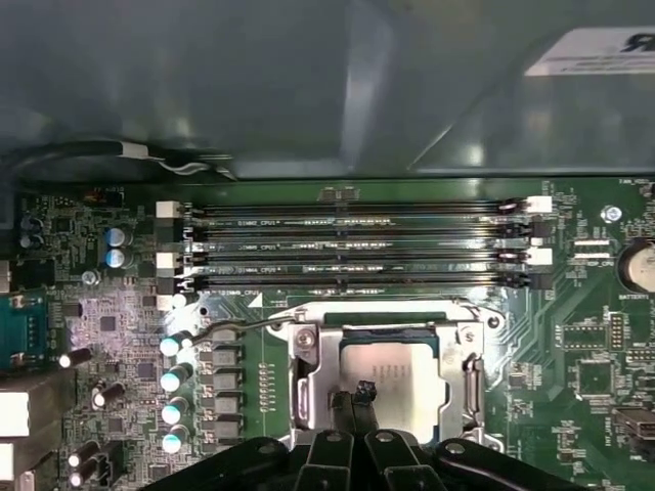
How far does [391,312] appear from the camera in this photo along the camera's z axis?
0.18m

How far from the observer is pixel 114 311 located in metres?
0.18

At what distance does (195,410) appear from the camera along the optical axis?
180 millimetres

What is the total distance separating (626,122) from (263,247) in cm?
13.3

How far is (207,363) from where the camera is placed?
17.9 cm

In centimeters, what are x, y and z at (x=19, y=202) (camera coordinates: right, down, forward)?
(-13.6, -2.2, 17.8)

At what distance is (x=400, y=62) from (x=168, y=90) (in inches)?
2.00

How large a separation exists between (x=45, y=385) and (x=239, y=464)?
0.374ft

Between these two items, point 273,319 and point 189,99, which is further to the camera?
point 273,319

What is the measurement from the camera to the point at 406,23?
0.06m

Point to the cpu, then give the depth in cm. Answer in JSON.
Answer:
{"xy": [401, 377], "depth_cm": 17.1}

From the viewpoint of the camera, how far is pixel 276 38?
0.07m

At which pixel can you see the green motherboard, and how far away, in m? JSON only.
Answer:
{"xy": [573, 339], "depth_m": 0.178}

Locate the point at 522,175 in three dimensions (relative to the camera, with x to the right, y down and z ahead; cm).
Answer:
(8.5, -3.3, 17.4)

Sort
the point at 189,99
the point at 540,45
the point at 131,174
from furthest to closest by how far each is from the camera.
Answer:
the point at 131,174 > the point at 189,99 > the point at 540,45

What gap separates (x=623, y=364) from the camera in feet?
0.58

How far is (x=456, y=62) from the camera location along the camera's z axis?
0.237 feet

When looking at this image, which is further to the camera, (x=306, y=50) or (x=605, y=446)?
(x=605, y=446)

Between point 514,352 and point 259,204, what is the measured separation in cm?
13.0
